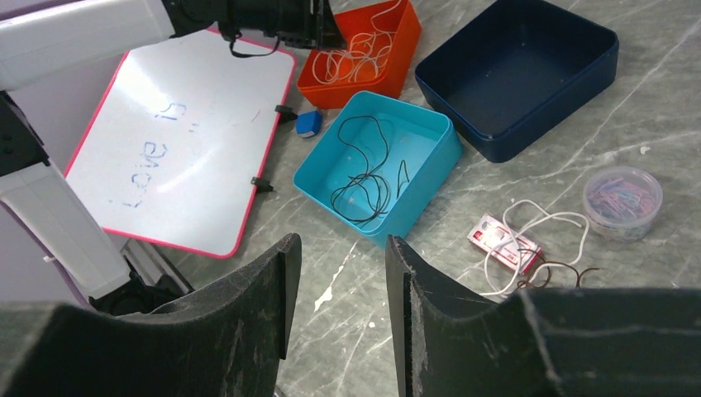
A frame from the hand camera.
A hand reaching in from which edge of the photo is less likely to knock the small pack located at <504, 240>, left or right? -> Left
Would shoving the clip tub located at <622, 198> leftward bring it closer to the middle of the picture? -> Yes
